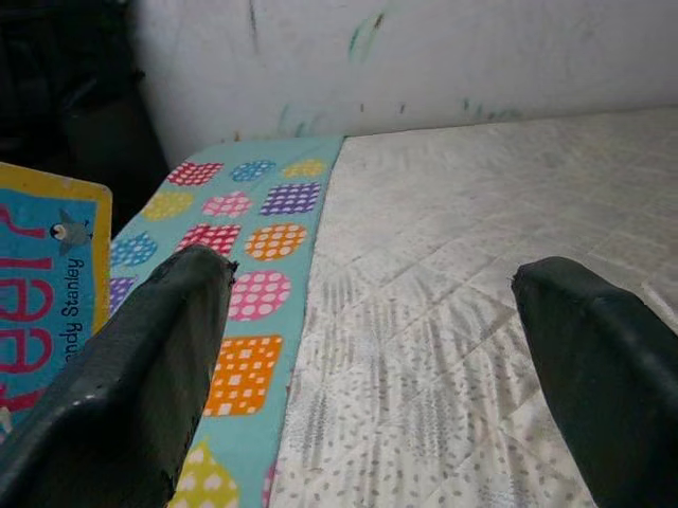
**Question:** When you look at this picture and think about how far things are from the camera, which would you say is nearer, the surface at (x=465, y=297) or the surface at (x=289, y=165)?
**Answer:** The closer one is the surface at (x=465, y=297).

**Question:** What distance separates the surface at (x=306, y=283) from the camera? A rough figure will do.
**Answer:** 29 in or so.

**Question:** What's the distance to the surface at (x=361, y=486) from the camera position? A rough figure will do.
**Answer:** Roughly 18 in from the viewpoint.

**Question:** Give the depth of the surface at (x=238, y=308) relative to the camera. A rough figure will do.
**Answer:** It's roughly 28 in from the lens.

